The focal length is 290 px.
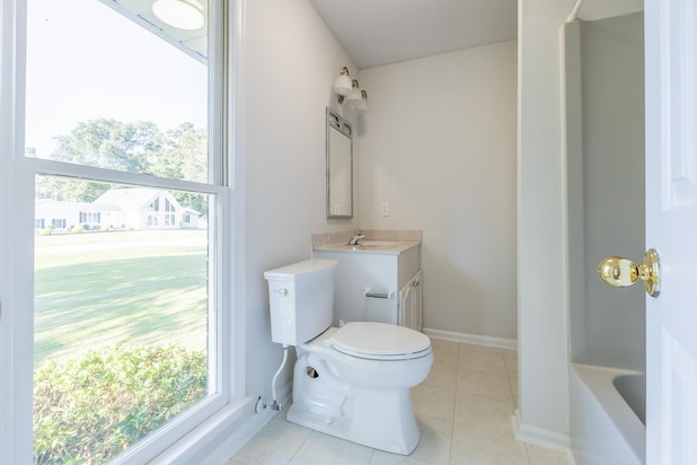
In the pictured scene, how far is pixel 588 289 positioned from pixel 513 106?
5.26ft

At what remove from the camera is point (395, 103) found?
2598 mm

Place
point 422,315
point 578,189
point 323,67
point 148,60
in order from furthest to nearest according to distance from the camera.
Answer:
1. point 422,315
2. point 323,67
3. point 578,189
4. point 148,60

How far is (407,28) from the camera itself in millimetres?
2125

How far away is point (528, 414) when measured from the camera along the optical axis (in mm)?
1333

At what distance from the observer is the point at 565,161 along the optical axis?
1.28m

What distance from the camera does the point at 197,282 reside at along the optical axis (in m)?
1.21

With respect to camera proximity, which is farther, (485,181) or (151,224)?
(485,181)

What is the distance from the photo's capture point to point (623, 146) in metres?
1.25

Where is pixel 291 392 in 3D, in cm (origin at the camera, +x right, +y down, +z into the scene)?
(-32, 90, 164)

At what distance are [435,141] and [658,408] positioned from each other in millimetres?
2309

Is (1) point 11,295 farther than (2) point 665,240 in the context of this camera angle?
Yes

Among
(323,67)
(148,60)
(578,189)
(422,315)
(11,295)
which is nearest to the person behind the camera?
(11,295)

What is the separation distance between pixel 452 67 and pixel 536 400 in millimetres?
2392

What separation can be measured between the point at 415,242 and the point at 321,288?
119 centimetres

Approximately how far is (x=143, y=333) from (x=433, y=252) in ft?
6.80

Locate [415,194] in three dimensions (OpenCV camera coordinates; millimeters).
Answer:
(584, -328, 2542)

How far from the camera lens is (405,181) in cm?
257

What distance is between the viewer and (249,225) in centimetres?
138

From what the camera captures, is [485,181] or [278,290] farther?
[485,181]

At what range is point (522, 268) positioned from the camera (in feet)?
4.46

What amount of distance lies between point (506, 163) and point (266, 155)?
1.84 metres

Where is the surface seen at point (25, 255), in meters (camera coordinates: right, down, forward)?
(-0.78, 0.06, 0.70)
